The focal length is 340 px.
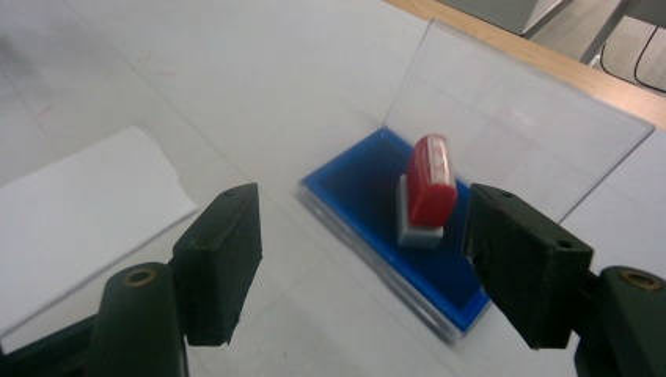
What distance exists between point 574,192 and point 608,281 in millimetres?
211

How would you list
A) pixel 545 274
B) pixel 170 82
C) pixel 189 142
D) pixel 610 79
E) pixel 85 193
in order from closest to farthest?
pixel 545 274 < pixel 85 193 < pixel 189 142 < pixel 170 82 < pixel 610 79

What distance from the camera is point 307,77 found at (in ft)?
1.087

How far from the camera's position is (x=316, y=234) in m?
0.226

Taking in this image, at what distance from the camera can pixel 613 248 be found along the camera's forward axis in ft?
0.759

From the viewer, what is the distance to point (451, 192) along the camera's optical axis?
0.176 m

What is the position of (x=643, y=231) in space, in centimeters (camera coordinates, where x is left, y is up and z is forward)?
(-22.2, -3.1, 24.2)

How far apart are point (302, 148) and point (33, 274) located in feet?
0.620

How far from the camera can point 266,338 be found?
0.187 metres

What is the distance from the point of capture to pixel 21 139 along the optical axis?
269mm

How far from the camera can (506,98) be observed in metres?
0.241

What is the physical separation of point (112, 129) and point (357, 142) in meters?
0.202

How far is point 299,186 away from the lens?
25.0 cm

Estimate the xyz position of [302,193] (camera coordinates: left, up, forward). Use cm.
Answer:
(2.2, -0.4, 24.6)

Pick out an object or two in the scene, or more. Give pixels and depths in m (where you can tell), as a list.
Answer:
- raised clear lid (509, 118)
- stamp (428, 192): 0.178 m

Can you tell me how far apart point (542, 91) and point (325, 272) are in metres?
0.184

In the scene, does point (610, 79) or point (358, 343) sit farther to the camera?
point (610, 79)

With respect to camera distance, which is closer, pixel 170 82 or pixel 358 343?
pixel 358 343
